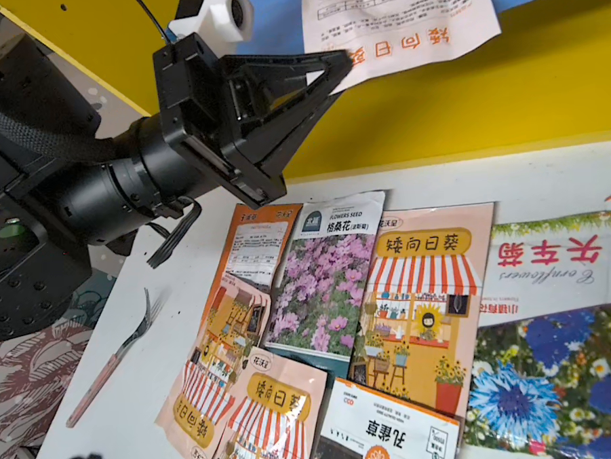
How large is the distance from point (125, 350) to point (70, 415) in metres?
0.131

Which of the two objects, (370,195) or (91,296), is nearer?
(370,195)

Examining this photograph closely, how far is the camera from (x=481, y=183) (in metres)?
0.375

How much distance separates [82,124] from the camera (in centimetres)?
27.5

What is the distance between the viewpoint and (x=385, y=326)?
1.241 ft

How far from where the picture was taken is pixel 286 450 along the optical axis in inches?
15.28

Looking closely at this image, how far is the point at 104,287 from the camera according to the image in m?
0.806

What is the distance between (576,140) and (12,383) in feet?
2.643

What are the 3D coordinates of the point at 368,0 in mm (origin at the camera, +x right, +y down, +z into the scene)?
(40, -134, 283)

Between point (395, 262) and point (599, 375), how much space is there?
16.9cm

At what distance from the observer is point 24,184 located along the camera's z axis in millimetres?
268

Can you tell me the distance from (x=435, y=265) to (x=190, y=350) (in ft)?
1.015

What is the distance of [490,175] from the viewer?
0.372 meters

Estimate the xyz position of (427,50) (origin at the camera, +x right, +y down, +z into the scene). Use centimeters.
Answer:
(7.0, -9.5, 25.7)

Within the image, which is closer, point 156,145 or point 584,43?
point 156,145

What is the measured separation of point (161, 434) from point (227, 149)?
373 millimetres

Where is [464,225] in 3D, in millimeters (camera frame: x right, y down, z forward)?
(128, -3, 364)

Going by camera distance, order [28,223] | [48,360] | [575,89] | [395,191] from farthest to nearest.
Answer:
[48,360], [395,191], [575,89], [28,223]

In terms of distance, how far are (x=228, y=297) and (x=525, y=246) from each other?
32.3 centimetres

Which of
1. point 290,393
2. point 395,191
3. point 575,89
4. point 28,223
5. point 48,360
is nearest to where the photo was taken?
point 28,223

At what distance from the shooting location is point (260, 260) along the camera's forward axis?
20.38 inches

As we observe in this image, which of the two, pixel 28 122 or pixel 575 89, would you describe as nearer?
pixel 28 122

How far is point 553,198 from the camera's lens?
0.330m
